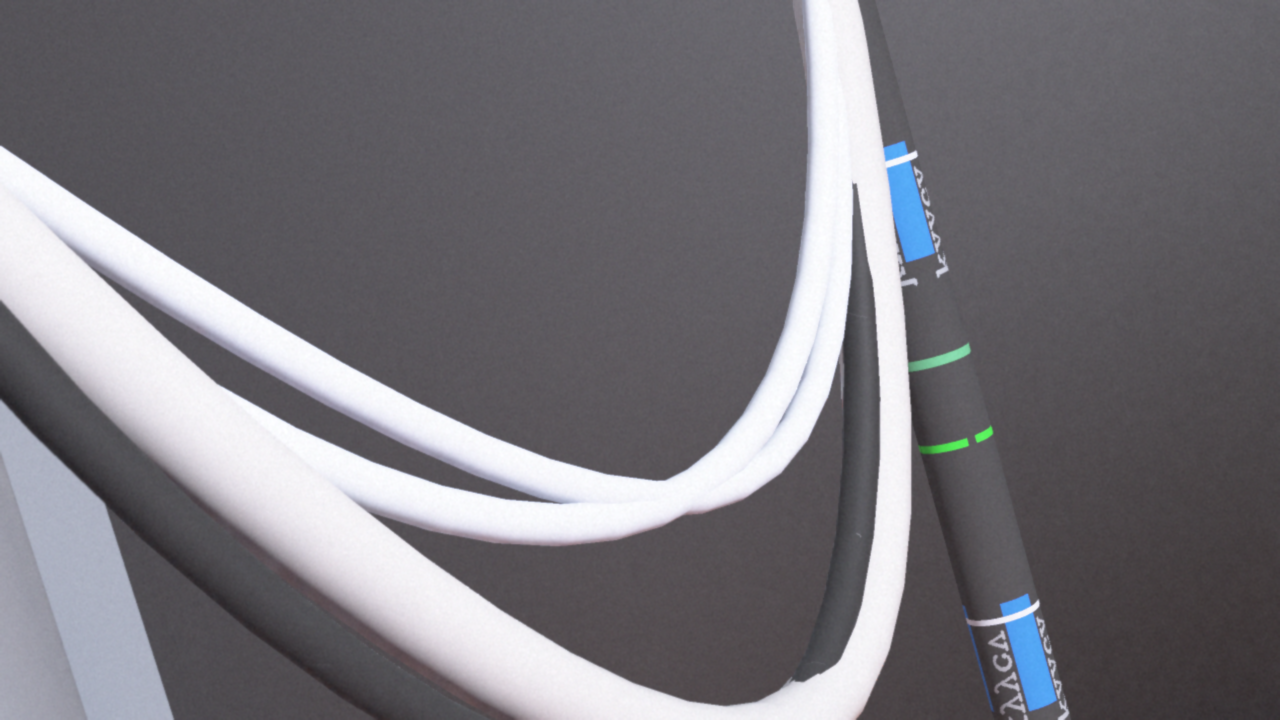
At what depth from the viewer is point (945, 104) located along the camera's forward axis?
927 millimetres

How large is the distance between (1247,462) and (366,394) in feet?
2.271

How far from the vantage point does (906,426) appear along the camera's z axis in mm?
466

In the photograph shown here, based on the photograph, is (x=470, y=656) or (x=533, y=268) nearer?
(x=470, y=656)

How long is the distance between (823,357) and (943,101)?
0.496 m

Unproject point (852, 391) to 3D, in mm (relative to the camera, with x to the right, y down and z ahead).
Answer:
(41, 6, 463)

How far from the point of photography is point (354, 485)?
0.307 meters

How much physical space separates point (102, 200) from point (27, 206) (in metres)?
0.676

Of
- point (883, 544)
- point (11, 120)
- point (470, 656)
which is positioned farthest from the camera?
point (11, 120)

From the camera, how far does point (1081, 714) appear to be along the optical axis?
3.142ft

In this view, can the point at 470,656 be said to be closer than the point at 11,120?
Yes

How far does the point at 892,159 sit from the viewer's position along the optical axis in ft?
1.611

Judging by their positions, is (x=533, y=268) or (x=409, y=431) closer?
(x=409, y=431)

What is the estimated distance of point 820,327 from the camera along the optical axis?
455 mm

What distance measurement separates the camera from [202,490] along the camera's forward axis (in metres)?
0.281

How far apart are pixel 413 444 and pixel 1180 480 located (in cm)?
66.9

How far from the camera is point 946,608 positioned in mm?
951

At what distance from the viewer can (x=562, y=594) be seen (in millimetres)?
947

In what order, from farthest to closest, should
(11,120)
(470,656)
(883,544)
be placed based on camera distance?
(11,120), (883,544), (470,656)

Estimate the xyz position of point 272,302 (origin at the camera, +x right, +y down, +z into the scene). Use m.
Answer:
(-0.142, -0.022, 0.930)

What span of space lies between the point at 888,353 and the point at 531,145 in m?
0.473

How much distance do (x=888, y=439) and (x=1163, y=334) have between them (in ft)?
1.655

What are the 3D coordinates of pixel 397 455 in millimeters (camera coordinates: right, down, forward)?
(-95, 37, 939)
